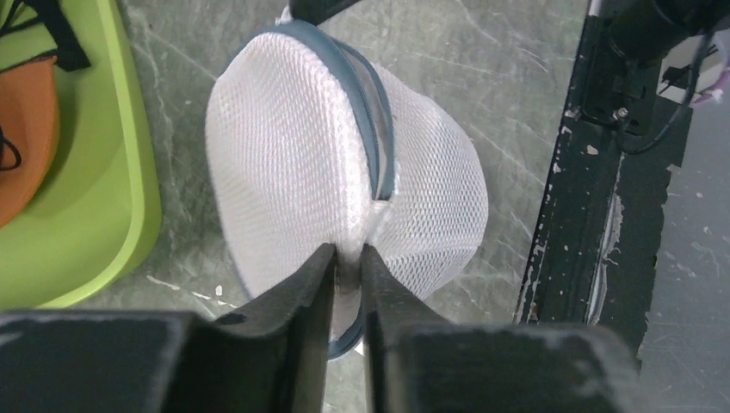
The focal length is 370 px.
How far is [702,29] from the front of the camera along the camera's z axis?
0.974 ft

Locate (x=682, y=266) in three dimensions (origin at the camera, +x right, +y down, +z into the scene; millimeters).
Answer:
(296, 53, 341)

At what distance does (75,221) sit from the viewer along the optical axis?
0.320 m

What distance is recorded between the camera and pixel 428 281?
7.97 inches

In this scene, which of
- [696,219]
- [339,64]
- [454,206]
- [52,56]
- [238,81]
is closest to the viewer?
[339,64]

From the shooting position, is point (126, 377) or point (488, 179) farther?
point (488, 179)

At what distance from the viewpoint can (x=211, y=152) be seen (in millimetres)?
222

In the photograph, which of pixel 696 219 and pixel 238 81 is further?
pixel 696 219

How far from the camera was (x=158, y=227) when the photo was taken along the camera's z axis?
0.309 m

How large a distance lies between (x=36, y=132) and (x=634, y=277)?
0.520 meters

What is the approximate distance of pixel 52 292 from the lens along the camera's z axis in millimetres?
305

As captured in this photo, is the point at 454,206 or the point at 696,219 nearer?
the point at 454,206

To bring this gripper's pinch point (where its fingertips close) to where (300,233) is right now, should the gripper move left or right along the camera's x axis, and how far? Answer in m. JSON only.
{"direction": "left", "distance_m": 0.022}

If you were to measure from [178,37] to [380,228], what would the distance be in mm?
333

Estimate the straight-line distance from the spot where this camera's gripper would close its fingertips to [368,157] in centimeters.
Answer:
3.9

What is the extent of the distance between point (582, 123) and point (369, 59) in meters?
0.219

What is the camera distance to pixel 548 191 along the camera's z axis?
1.150 feet

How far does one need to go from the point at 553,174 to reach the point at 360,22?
241 mm

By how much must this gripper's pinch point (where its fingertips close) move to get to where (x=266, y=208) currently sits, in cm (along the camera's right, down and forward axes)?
(-4.2, -1.8, 3.2)

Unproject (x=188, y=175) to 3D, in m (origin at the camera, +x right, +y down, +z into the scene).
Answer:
(-0.159, -0.031, 0.335)

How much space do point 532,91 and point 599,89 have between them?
0.064 metres

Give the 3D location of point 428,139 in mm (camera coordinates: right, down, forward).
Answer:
(33, -35, 189)

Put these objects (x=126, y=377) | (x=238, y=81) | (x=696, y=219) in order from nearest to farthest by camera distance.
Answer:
(x=126, y=377), (x=238, y=81), (x=696, y=219)

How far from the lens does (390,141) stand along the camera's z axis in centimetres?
14.4

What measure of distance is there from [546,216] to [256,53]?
29.5 cm

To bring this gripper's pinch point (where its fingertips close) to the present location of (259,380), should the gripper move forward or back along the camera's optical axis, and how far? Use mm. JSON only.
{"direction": "back", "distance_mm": 97}

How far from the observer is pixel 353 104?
0.134 m
